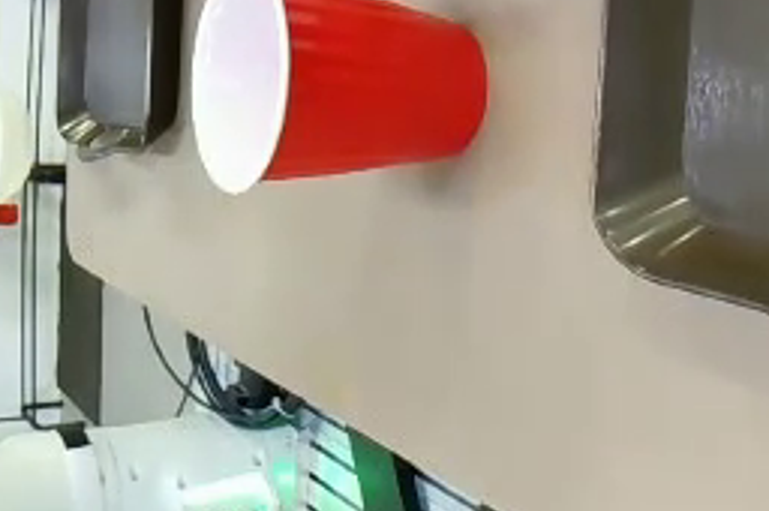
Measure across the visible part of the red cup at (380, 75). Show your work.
Real size ≈ 13.1 cm
Edge pixels: (193, 75), (485, 75)
Apparent size = 485 − 193 = 292 px
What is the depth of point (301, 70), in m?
0.408
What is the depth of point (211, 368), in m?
1.037
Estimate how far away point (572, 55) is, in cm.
42.1
